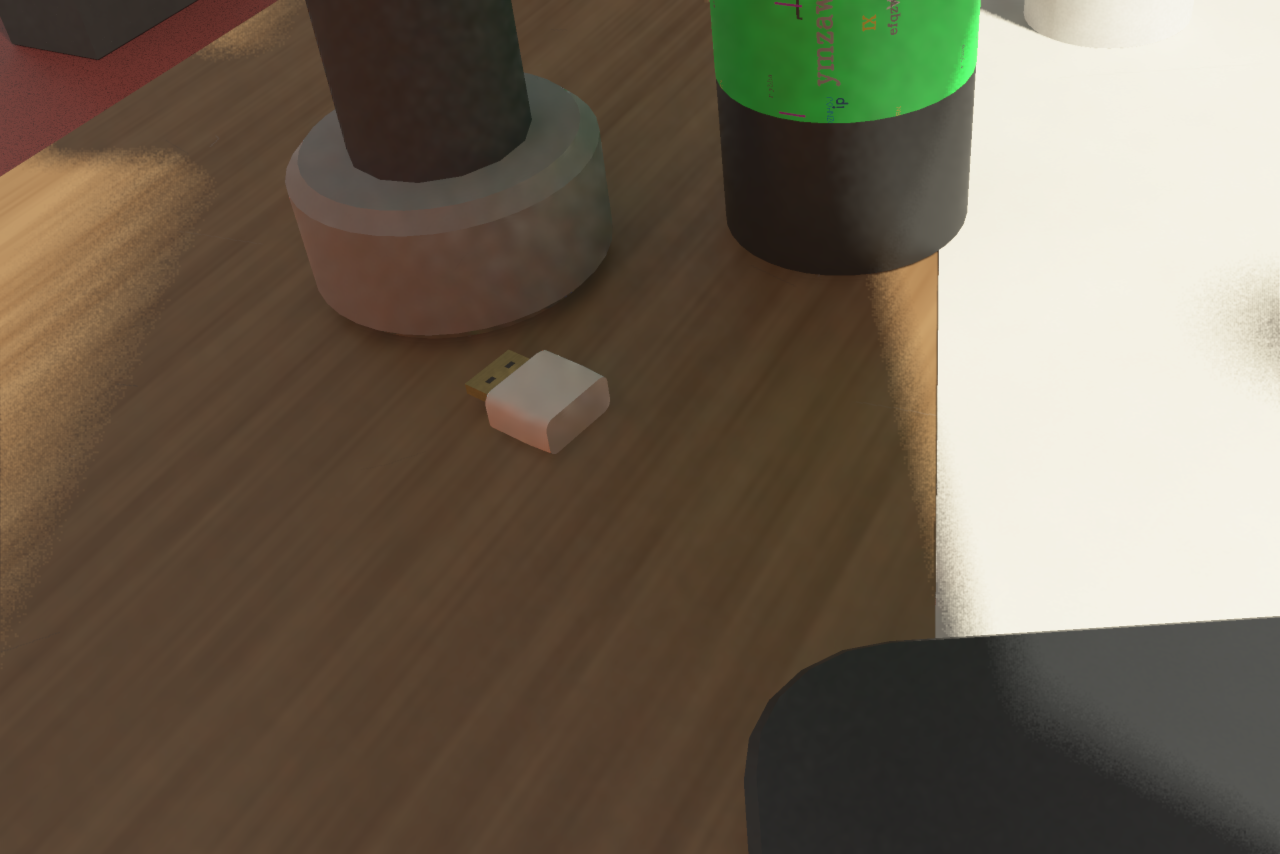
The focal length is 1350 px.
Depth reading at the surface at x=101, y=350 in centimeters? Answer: 32.9 cm
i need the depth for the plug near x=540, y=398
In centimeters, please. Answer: 28.1 cm
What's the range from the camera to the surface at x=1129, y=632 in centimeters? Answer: 21.8 cm
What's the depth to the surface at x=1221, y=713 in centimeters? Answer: 20.5 cm
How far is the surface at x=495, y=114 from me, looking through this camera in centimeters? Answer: 30.1 cm
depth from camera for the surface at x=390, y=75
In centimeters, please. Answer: 28.7 cm
